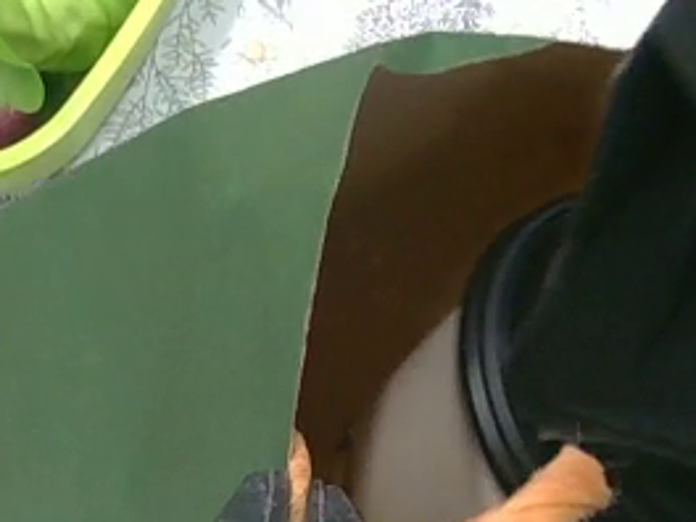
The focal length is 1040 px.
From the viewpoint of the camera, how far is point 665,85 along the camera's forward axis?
0.470 ft

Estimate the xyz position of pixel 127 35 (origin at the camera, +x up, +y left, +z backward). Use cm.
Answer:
(9.0, 8.9, -42.7)

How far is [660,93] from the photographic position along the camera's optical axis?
0.145 metres

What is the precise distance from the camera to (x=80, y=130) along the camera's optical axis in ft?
1.440

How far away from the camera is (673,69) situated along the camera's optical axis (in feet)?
0.454

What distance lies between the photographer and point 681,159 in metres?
0.150

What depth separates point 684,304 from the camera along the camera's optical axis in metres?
0.151

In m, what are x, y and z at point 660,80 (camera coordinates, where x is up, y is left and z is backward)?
(0.024, -0.042, -0.143)

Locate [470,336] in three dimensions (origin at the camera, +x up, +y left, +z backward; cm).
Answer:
(-1.5, -2.4, -20.5)

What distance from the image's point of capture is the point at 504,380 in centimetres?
19.6

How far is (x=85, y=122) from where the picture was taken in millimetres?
437

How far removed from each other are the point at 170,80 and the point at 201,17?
3.7 cm

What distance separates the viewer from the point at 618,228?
6.42 inches
